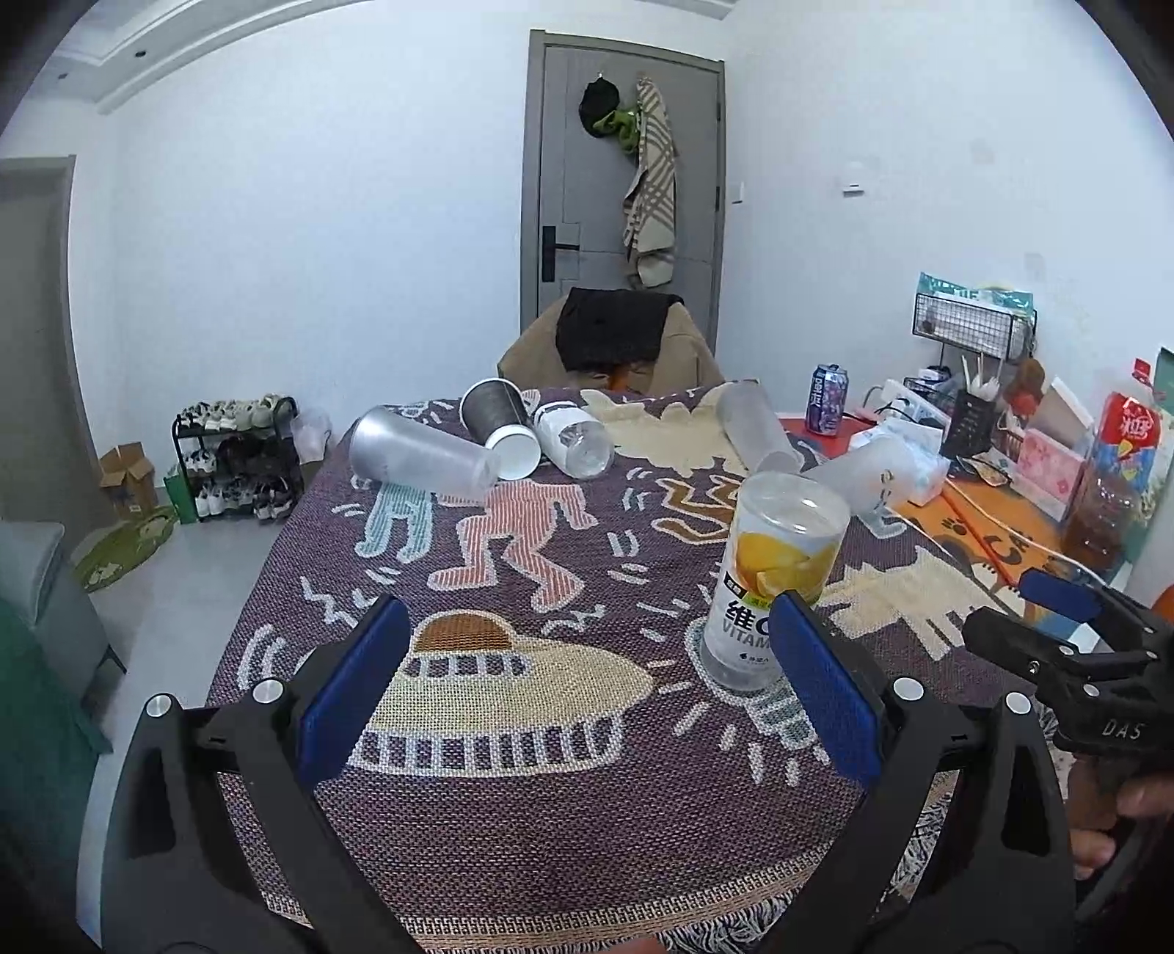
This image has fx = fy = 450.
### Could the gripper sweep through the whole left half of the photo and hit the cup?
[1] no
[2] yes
[2] yes

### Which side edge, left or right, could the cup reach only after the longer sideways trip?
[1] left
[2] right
[2] right

